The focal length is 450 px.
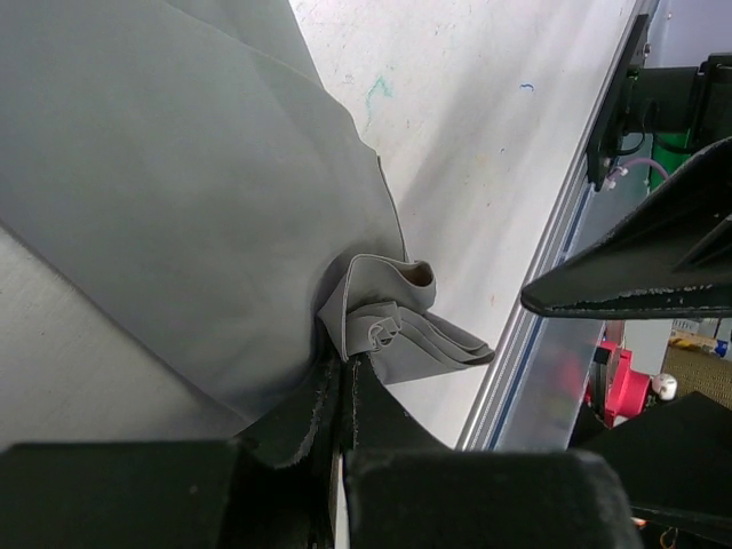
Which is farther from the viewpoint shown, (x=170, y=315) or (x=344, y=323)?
(x=344, y=323)

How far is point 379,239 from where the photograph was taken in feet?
0.512

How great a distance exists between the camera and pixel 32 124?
0.072 metres

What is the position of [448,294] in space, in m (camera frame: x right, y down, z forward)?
(0.039, 0.008, 0.231)

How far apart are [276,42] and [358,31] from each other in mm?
34

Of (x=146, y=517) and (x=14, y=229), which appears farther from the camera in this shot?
(x=14, y=229)

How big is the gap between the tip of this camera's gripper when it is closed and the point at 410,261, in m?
0.057

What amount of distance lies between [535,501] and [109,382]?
9.1cm

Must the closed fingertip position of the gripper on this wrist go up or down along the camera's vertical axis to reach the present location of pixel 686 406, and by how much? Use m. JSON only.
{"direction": "down", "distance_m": 0.025}

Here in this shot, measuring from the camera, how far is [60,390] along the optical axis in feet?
0.279

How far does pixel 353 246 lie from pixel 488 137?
0.400 feet

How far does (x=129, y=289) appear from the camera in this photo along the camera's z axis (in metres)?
0.092

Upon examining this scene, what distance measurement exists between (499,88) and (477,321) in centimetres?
13.4

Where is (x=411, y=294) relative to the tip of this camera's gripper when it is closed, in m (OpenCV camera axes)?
(0.021, -0.019, 0.003)

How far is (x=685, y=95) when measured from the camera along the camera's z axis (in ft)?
1.333

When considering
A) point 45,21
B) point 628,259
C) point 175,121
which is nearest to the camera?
point 45,21

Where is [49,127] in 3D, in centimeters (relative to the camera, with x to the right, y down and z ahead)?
(-5.4, -2.5, 7.4)

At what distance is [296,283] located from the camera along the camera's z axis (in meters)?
0.130

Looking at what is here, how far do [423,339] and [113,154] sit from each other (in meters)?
0.105

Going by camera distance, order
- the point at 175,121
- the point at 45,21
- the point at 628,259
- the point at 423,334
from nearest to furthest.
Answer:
the point at 45,21, the point at 175,121, the point at 628,259, the point at 423,334

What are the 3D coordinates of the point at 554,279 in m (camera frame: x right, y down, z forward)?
(0.050, 0.000, 0.124)

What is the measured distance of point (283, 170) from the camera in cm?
11.8

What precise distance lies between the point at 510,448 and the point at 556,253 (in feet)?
0.609

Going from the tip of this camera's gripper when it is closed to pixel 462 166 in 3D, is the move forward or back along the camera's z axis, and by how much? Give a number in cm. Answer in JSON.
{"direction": "forward", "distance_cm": 6.3}

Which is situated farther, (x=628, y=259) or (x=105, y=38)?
(x=628, y=259)

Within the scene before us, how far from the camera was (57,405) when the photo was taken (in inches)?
3.36

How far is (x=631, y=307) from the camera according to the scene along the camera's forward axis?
11.2cm
